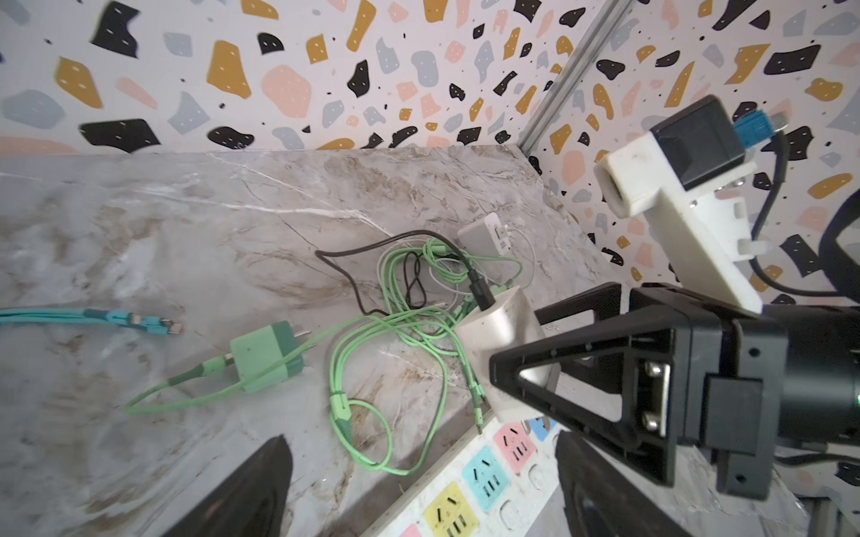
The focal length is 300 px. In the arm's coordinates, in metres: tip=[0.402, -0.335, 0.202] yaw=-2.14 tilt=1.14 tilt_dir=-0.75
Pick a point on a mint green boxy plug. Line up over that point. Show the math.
Mint green boxy plug: pixel (268, 355)
Where the gripper would land: (341, 491)
Gap right in the picture ≈ -0.073 m
Gap up in the picture ≈ 0.081 m
Picture right, in the arm's axes = (cos(yaw), sin(yaw)) = (cos(-2.14), sin(-2.14)) = (-0.539, -0.842)
Picture up, in the arm's axes = (-sin(yaw), cos(yaw)) = (0.842, -0.539)
Move = gap right * picture right + gap up * picture up = -0.073 * (-0.539, -0.842) + 0.081 * (0.842, -0.539) = (0.108, 0.018) m
New position = tip + move = (0.402, -0.335) + (0.108, 0.018) = (0.510, -0.317) m
Distance to move = sqrt(0.108^2 + 0.018^2) = 0.109 m
Lined up to begin with (within 0.02 m)? 0.109 >= 0.02, so no
